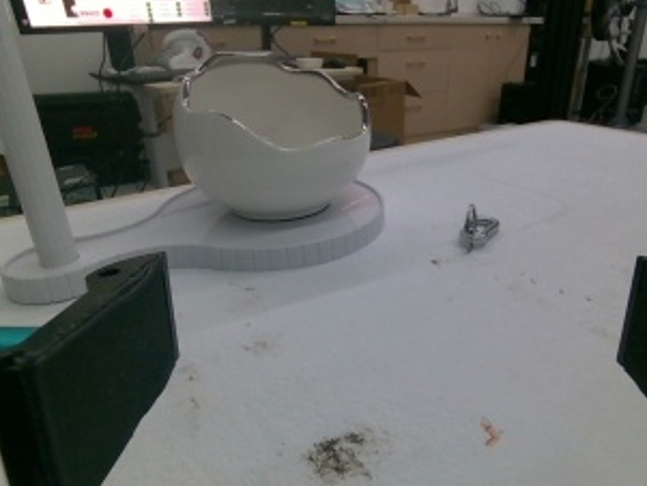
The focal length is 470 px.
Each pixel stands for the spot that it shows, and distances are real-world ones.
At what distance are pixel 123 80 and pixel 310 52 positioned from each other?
1.243 m

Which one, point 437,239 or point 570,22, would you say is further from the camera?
point 570,22

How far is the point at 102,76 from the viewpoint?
1.552m

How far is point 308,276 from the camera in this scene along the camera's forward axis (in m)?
0.278

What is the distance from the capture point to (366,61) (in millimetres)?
2573

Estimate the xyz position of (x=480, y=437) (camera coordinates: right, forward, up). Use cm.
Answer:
(5.6, 16.3, -7.0)

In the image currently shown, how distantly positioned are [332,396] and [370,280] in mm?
98

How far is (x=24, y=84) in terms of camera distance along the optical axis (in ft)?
0.798

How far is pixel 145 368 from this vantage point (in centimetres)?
7.6

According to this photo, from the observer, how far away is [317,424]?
0.563 ft

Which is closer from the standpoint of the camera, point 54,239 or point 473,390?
point 473,390

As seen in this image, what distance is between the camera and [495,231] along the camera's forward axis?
330 mm

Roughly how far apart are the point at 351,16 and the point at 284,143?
7.795 feet

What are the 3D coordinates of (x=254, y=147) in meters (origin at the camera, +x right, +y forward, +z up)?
(-0.040, 0.278, 0.056)

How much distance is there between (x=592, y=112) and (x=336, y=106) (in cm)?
426.0

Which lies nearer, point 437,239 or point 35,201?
point 35,201

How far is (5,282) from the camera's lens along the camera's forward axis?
0.873 ft
